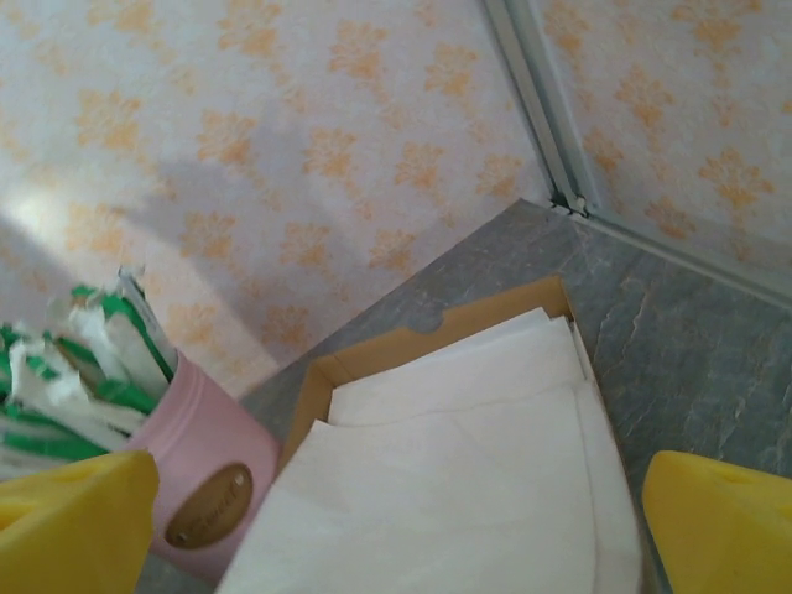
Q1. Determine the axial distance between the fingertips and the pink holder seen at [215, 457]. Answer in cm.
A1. 14.7

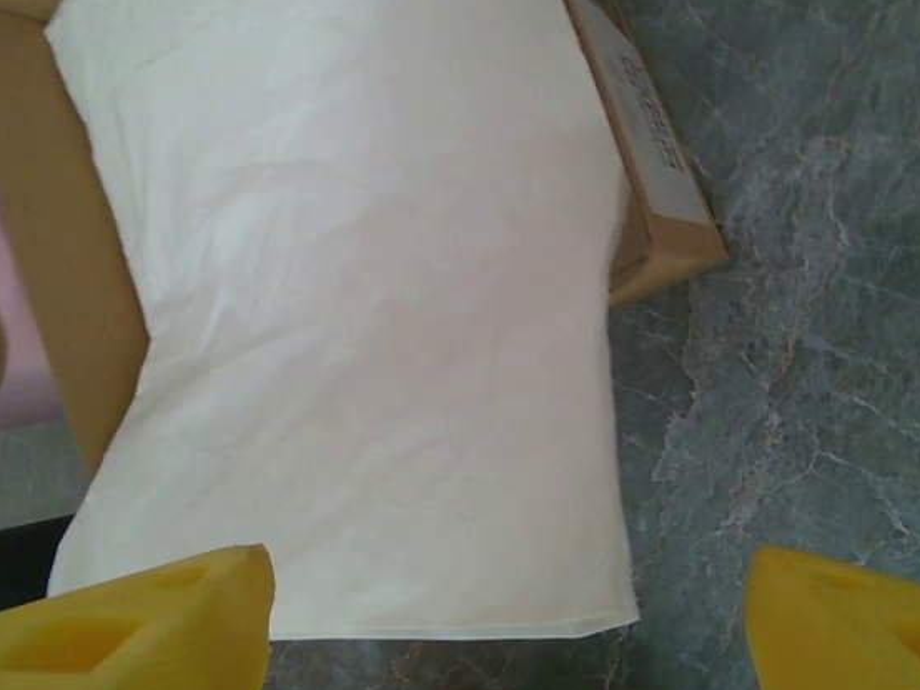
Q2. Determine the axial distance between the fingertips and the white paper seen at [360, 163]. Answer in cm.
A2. 11.8

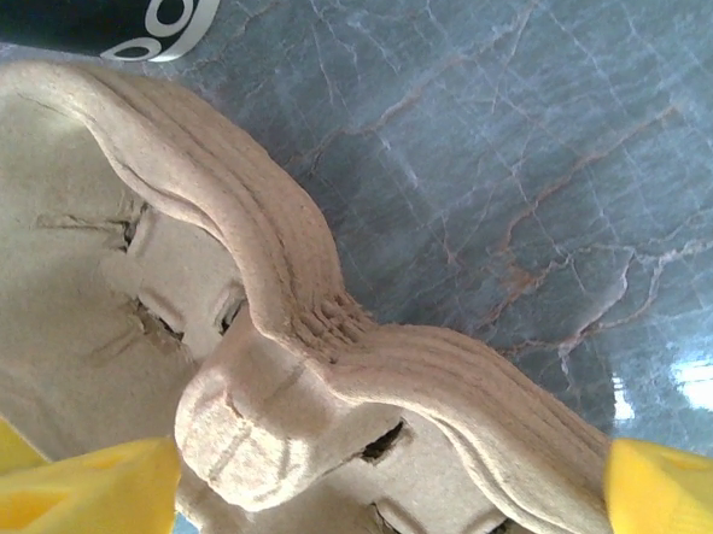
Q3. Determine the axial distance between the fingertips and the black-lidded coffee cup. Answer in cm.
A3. 10.1

